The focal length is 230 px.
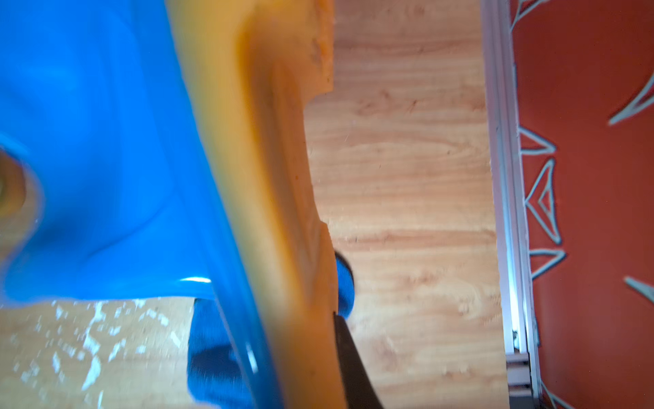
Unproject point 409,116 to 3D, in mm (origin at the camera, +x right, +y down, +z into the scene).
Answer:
(122, -111, 319)

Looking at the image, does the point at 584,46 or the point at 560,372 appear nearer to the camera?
the point at 584,46

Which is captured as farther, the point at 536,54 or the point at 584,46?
the point at 536,54

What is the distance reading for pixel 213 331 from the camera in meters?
0.272

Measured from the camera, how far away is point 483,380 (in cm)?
30.7

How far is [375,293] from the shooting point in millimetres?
309

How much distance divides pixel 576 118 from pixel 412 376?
36.5 centimetres

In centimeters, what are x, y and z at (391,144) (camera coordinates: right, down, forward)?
(9.6, -7.5, 31.7)

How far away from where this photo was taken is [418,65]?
12.67 inches

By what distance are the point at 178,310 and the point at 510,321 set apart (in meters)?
0.460

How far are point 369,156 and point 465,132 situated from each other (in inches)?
5.50

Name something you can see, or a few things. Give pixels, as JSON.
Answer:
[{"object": "yellow-orange sole", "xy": [269, 177]}]

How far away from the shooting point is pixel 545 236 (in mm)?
319

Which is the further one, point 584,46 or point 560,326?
point 560,326

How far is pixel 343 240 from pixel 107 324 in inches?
13.09

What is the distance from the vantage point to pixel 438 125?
0.319 m

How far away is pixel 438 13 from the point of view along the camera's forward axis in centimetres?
32.6

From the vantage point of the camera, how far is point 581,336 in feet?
0.941
